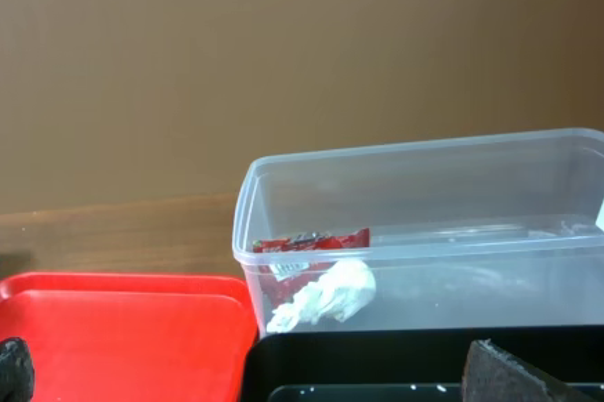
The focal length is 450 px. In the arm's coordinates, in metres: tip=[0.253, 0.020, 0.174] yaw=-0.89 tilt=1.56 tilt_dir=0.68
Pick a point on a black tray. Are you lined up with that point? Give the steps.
Black tray: pixel (324, 377)
Spot straight below the gripper: below the image
Offset right in the image ≈ 0.030 m
Offset up in the image ≈ 0.159 m
Image right, in the arm's axes = (cos(yaw), sin(yaw)) = (cos(-0.89), sin(-0.89)) = (0.629, -0.777)
Image up, in the arm's axes = (-sin(yaw), cos(yaw)) = (0.777, 0.629)
Move = offset right × image right + offset up × image up = 0.030 × (0.629, -0.777) + 0.159 × (0.777, 0.629) = (0.142, 0.077) m
Target = tip + move = (0.253, 0.020) + (0.142, 0.077) = (0.395, 0.097) m
Distance to move = √(0.142² + 0.077²) = 0.162 m
Lined up (within 0.02 m)? 0.162 ≥ 0.02, so no
